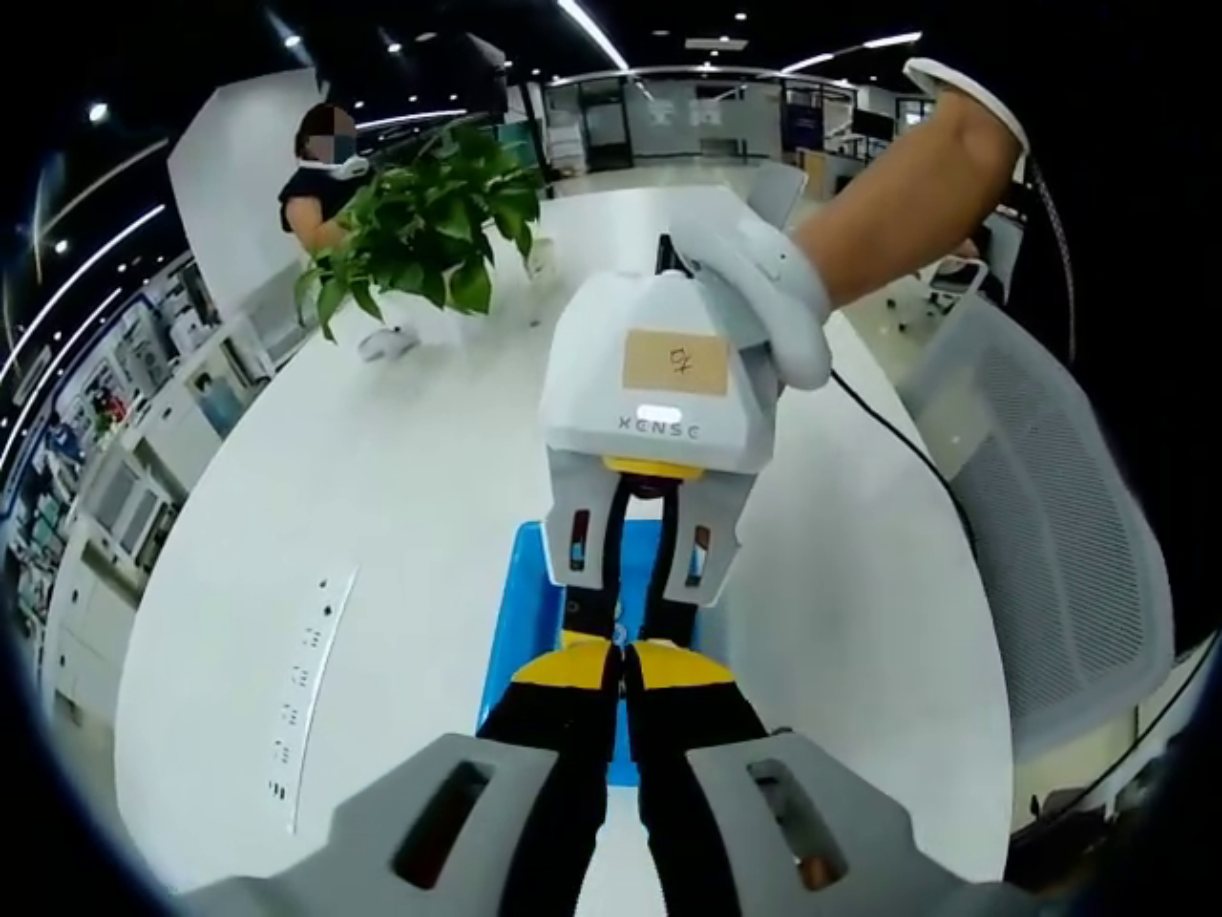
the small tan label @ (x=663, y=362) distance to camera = 3.7in
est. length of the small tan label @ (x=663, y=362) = 1.0in
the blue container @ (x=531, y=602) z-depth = 10.6in
